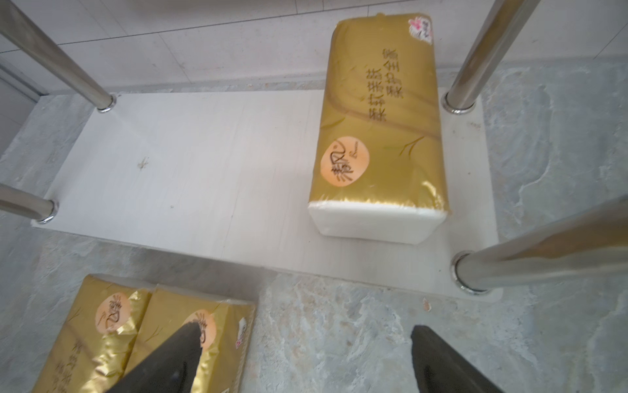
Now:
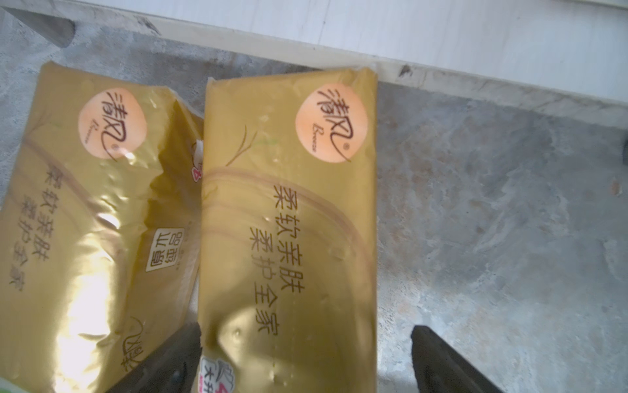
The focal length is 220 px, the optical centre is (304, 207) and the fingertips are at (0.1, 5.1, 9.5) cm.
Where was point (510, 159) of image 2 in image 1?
[361, 291]
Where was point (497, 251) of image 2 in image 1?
[362, 359]
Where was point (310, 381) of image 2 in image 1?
out of view
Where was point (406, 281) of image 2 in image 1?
[304, 389]
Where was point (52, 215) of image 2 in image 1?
[71, 370]
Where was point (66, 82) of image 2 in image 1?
[94, 290]
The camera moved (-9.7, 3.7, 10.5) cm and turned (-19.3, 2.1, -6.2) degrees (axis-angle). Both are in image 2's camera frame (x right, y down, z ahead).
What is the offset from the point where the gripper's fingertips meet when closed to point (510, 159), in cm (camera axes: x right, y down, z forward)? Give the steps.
Same point in image 1: (361, 291)
Lens distortion: small
Without the rotation = (361, 291) rotated by (19.3, -2.1, 6.2) degrees = (344, 218)
Parallax in x = 344 − 510 = -166 px
Pixels from centre = 344 − 304 = 40 px
Depth = (focal length × move right − pixels from centre × move ahead) / parallax = (220 × (-9.7) − 40 × 10.5) / (-166) = (-2134 − 420) / (-166) = -2554 / (-166) = 15.4 cm
Right of the camera ≈ 14.5 cm
Down from the camera ≈ -3.2 cm
Offset = (right, down, depth) − fingertips = (14.5, -3.2, 15.4) − (0.1, 5.1, 9.5) = (14.4, -8.3, 5.9) cm
Between the fingers? no
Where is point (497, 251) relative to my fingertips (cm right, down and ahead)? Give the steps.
Same point in image 1: (362, 359)
Lens distortion: small
Without the rotation = (362, 359) rotated by (19.3, -2.1, 6.2) degrees = (335, 271)
Parallax in x = 335 − 497 = -162 px
Pixels from centre = 335 − 304 = 31 px
Depth = (focal length × move right − pixels from centre × move ahead) / parallax = (220 × (-9.7) − 31 × 10.5) / (-162) = (-2134 − 325.5) / (-162) = -2459.5 / (-162) = 15.2 cm
Right of the camera ≈ 13.4 cm
Down from the camera ≈ 2.8 cm
Offset = (right, down, depth) − fingertips = (13.4, 2.8, 15.2) − (0.1, 5.1, 9.5) = (13.3, -2.3, 5.7) cm
Between the fingers? no
